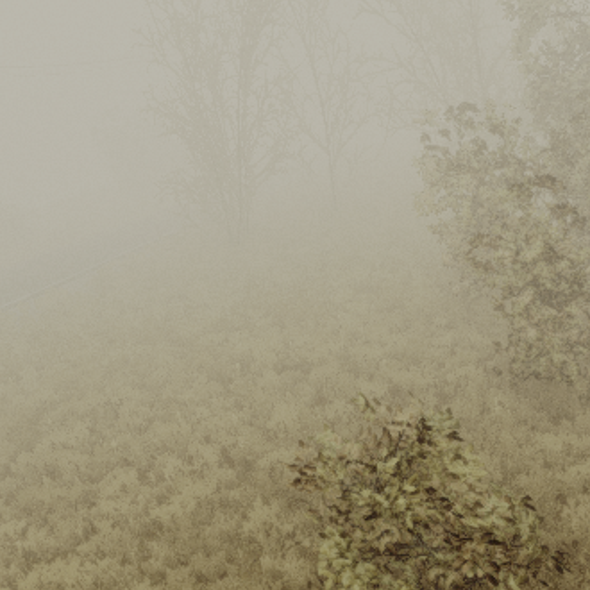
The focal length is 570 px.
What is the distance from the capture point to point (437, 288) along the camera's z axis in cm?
1316

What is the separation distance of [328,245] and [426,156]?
25.5 feet

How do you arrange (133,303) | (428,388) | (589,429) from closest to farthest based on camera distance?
(589,429), (428,388), (133,303)

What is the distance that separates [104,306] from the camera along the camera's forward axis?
16999 millimetres

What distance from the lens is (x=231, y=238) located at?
23627mm

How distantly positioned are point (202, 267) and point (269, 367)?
9.64 meters

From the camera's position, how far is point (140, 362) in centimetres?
1190

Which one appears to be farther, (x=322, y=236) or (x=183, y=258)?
(x=183, y=258)

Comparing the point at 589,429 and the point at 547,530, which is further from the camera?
the point at 589,429

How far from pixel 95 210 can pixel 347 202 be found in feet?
91.2

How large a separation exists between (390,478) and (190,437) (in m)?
4.90

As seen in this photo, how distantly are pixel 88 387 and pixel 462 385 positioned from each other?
754cm

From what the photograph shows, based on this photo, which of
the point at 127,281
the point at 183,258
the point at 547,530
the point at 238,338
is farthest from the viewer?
the point at 183,258

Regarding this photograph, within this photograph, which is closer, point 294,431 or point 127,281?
point 294,431

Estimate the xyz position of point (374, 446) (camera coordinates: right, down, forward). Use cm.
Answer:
(75, 146, 535)

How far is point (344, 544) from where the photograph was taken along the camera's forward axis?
450cm

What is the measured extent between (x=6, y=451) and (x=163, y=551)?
4.78m

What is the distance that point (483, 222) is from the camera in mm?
11775

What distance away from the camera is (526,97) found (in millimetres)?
14534

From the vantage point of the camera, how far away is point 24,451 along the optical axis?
30.2 feet

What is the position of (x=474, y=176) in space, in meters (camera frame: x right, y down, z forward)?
(3.57, -2.31, 11.82)

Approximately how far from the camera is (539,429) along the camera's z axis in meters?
7.89
